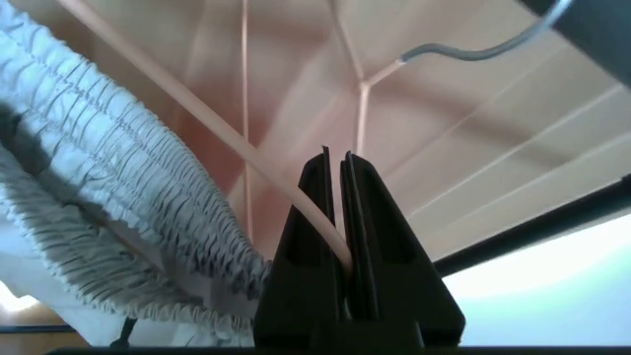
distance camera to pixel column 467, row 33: 0.348 m
